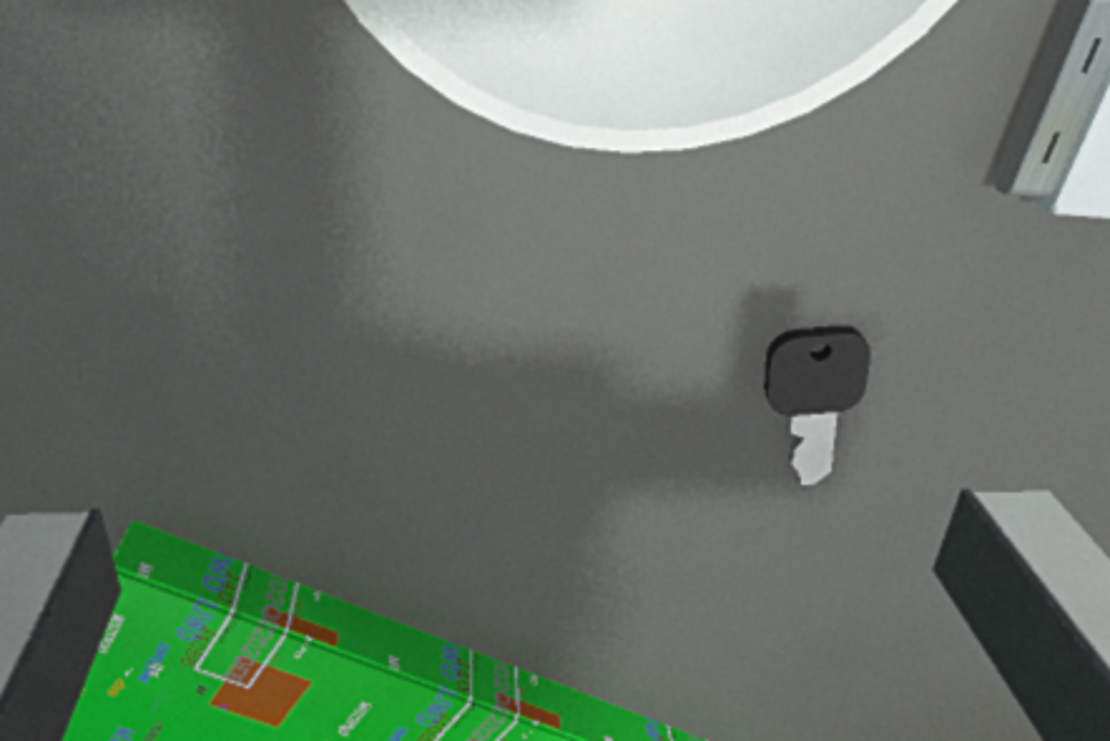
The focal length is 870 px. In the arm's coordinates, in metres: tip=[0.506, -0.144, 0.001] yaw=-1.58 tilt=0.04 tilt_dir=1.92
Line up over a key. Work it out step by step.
Key: at (814, 388)
Going straight down, the gripper lands at: (511, 250)
Gap right in the picture ≈ 0.058 m
Gap up in the picture ≈ -0.027 m
Picture right, in the arm's axes = (cos(yaw), sin(yaw)) = (cos(-1.58), sin(-1.58)) = (-0.009, -1.000)
Picture up, in the arm's axes = (-sin(yaw), cos(yaw)) = (1.000, -0.009)
Move = gap right · picture right + gap up · picture up = 0.058 · (-0.009, -1.000) + (-0.027) · (1.000, -0.009) = (-0.028, -0.058) m
New position = tip + move = (0.506, -0.144) + (-0.028, -0.058) = (0.478, -0.202) m
Distance to move = √((-0.028)² + (-0.058)²) = 0.064 m
Lined up to begin with (within 0.02 m)? 0.064 ≥ 0.02, so no
